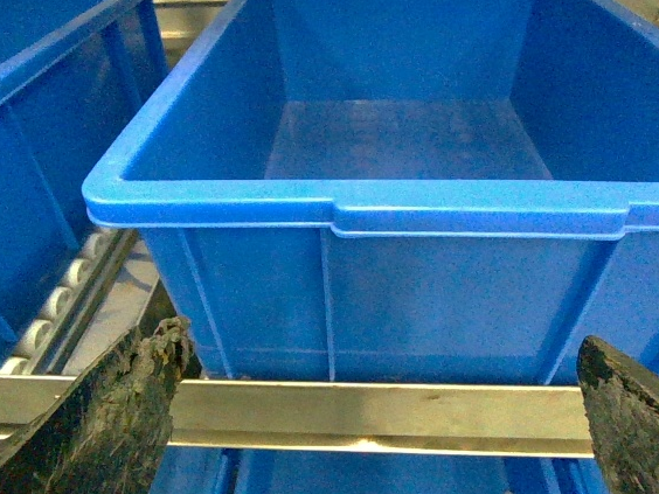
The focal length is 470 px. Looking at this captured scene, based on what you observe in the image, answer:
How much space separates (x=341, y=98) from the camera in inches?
25.66

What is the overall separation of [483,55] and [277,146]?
29.7 centimetres

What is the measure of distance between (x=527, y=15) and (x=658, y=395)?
615 millimetres

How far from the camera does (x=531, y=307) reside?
0.238 m

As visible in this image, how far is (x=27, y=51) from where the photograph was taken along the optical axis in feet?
1.169

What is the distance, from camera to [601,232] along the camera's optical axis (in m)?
0.185

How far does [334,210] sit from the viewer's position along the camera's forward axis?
0.618 ft

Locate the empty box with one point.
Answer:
(363,207)

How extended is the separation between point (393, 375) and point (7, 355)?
0.970ft

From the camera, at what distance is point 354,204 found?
0.186m

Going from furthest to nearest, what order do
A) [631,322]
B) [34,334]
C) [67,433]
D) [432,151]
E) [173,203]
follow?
[432,151] > [34,334] > [631,322] > [173,203] > [67,433]

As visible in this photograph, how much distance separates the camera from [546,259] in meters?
0.213

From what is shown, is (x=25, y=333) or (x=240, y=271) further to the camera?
(x=25, y=333)

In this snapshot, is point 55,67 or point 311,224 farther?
point 55,67

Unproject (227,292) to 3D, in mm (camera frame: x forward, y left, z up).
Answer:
(248, 54, -24)

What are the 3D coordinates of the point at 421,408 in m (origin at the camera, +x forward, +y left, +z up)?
(0.286, -0.057, -0.099)

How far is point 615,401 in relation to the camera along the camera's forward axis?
84 mm

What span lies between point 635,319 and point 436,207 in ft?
0.492
